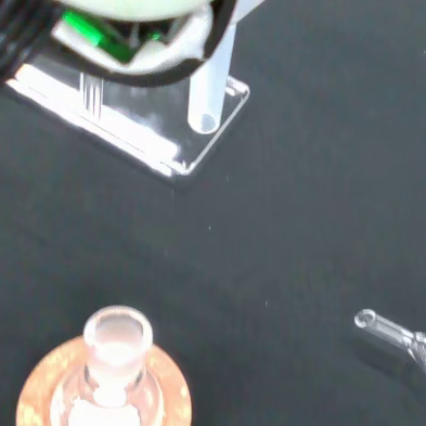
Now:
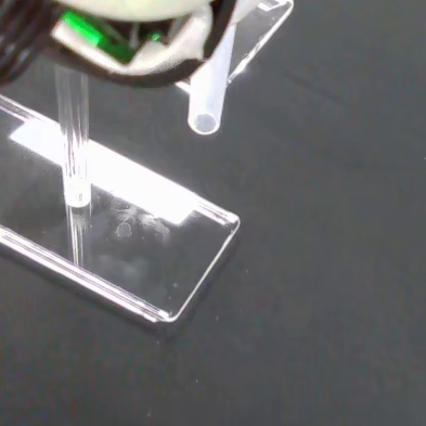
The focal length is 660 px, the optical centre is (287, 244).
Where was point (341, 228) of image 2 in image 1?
[345, 103]
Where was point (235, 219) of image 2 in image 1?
[245, 89]
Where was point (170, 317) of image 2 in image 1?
[184, 170]
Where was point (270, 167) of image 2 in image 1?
[276, 44]
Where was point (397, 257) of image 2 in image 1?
[397, 132]
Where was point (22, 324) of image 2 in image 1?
[44, 167]
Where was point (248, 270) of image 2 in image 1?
[257, 135]
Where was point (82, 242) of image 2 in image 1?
[98, 99]
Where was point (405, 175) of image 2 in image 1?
[406, 60]
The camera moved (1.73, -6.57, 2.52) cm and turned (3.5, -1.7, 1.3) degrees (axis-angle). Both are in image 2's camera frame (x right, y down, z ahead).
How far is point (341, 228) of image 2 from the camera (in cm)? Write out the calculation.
Match in image 1: (345, 103)
Lens distortion: small
With the camera's turn undone = (345, 103) rotated by (-3.5, 1.7, -1.3) degrees = (361, 143)
Parallax in y = 143 - 228 = -85 px
Pixels from centre = 143 - 244 = -101 px
Depth = (focal length × move down - pixels from centre × move ahead) / parallax = (660 × (-6.57) - (-101) × 2.52) / (-85) = (-4336.2 - (-254.52)) / (-85) = -4081.68 / (-85) = 48.0 cm
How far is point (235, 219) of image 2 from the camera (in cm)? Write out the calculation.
Match in image 1: (245, 89)
Lens distortion: small
With the camera's turn undone = (245, 89) rotated by (-3.5, 1.7, -1.3) degrees = (262, 132)
Parallax in y = 132 - 219 = -87 px
Pixels from centre = 132 - 244 = -112 px
Depth = (focal length × move down - pixels from centre × move ahead) / parallax = (660 × (-6.57) - (-112) × 2.52) / (-87) = (-4336.2 - (-282.24)) / (-87) = -4053.96 / (-87) = 46.6 cm
